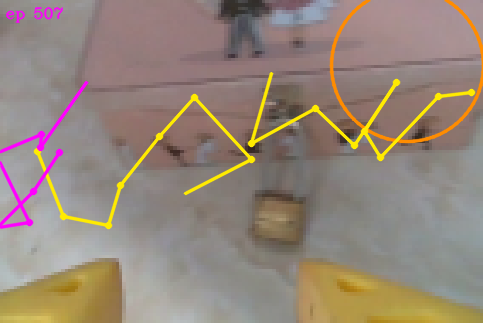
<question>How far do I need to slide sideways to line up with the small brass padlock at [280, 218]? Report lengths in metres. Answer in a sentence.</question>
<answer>The lateral move that lines the hand up with the small brass padlock at [280, 218] is 0.043 meters right.</answer>
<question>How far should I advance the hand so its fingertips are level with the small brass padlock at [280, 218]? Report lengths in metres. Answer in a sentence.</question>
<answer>In the pointing direction, the distance still to close between the jaws and the small brass padlock at [280, 218] is 0.167 meters.</answer>
